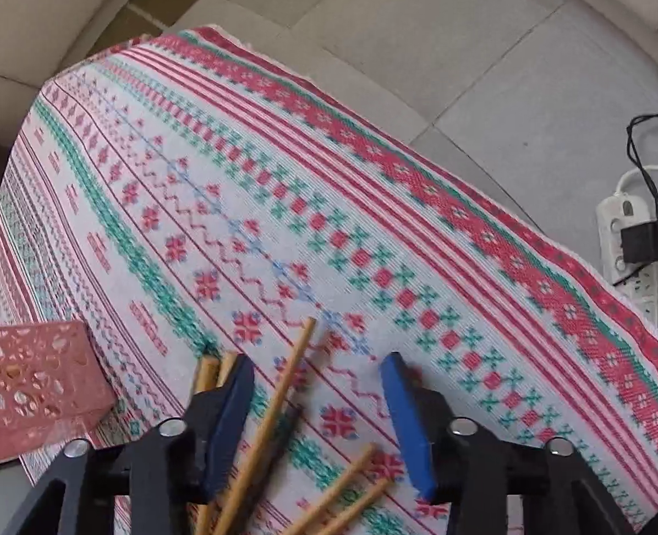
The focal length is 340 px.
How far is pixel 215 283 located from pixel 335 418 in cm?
8.1

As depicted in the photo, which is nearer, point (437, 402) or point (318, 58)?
point (437, 402)

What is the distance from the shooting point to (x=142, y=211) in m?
0.173

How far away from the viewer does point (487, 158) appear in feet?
1.148

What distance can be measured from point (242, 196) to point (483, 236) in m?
0.104

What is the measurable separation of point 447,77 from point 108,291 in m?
0.429

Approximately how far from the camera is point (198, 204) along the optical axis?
0.158 metres

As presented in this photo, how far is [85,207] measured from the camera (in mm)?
200

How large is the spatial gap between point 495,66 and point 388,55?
0.144 meters

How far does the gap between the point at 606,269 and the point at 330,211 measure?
1.136 feet

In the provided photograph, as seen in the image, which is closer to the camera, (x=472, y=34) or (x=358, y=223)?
(x=358, y=223)

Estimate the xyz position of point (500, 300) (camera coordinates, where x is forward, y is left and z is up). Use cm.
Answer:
(11.0, -6.1, -1.1)

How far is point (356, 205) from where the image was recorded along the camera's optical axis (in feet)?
0.423

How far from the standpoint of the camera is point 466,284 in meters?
0.114

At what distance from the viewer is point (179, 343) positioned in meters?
0.160

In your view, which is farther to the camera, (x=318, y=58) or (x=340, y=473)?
(x=318, y=58)

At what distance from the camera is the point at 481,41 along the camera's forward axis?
0.347 meters

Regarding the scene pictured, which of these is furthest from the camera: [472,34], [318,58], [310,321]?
[318,58]

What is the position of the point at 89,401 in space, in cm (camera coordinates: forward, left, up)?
(16.3, 15.1, -8.4)

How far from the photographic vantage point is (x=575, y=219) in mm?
313

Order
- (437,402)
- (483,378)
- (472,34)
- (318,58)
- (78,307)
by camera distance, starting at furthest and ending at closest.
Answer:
(318,58)
(472,34)
(78,307)
(483,378)
(437,402)

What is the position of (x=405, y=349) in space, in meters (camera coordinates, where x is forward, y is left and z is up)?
(0.121, -0.028, -0.030)

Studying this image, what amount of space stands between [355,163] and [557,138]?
0.342 metres
